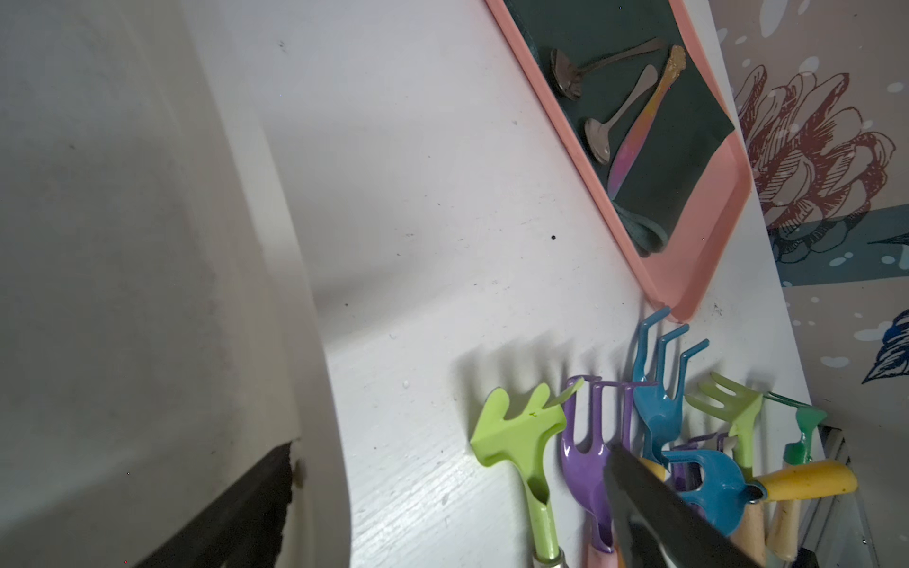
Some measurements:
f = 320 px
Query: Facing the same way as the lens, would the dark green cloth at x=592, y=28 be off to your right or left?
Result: Right.
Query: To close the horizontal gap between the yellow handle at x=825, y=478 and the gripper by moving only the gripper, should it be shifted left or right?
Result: Right.
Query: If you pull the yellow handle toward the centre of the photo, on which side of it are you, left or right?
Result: Left.
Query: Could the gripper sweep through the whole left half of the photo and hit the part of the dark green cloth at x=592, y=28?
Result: No.
